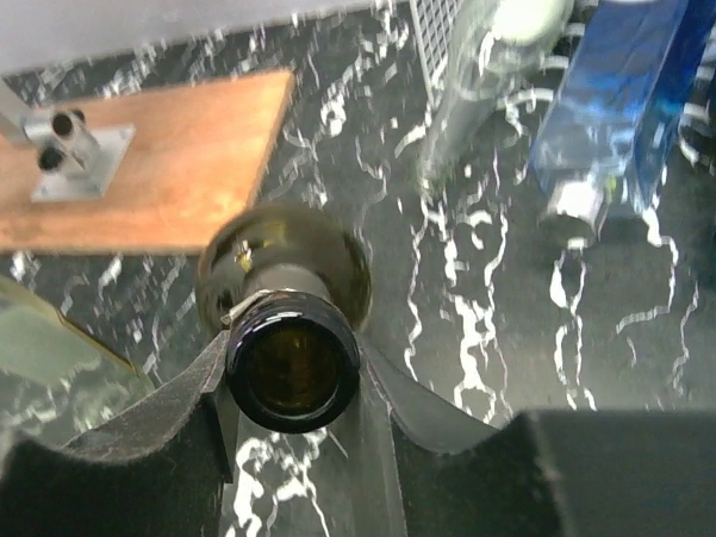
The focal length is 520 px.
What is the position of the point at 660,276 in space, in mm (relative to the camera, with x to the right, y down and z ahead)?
(185, 5, 337)

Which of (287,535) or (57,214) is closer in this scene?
(287,535)

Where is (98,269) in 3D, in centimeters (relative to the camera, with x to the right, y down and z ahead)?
(-24.3, 0.1, 46.0)

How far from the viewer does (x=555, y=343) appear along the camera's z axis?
329 mm

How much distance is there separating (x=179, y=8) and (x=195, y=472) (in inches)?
26.75

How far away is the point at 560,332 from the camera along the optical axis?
332mm

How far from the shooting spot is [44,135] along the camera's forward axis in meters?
0.476

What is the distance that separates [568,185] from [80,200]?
17.61 inches

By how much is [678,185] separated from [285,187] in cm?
29.3

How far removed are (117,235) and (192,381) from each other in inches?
16.23

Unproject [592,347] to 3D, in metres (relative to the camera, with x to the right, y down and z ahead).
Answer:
(0.139, 0.047, 0.323)

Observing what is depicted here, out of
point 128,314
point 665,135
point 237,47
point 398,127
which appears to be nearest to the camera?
point 665,135

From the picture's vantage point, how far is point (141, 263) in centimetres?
45.1

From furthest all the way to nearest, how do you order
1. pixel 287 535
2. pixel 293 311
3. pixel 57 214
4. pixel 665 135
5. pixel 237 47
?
1. pixel 237 47
2. pixel 57 214
3. pixel 665 135
4. pixel 287 535
5. pixel 293 311

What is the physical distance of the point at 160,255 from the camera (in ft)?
1.477

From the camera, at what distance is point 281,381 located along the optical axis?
123 mm

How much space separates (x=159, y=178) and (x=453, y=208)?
284mm

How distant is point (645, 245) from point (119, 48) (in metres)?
0.676

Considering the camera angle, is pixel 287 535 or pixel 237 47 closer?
pixel 287 535

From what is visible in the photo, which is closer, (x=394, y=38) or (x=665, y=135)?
(x=665, y=135)

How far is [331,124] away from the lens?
489 millimetres

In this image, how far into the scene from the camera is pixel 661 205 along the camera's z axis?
365mm

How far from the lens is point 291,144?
19.22 inches
